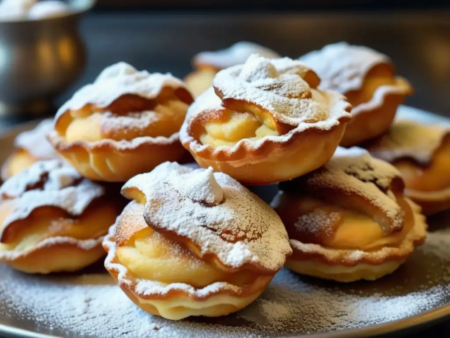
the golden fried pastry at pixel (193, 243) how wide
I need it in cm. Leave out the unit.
7
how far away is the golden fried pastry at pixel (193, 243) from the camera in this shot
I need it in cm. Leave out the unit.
30
